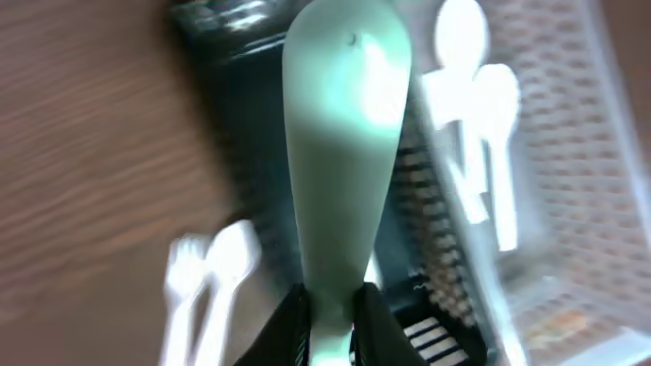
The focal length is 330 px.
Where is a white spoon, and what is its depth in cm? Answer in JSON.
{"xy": [495, 81], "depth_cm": 29.6}
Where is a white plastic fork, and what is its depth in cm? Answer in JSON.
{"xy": [186, 268], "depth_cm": 27.2}
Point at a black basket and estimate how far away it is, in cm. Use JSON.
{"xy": [430, 290], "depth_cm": 28.1}
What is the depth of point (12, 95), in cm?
25.1
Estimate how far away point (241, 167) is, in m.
0.275
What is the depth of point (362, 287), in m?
0.086
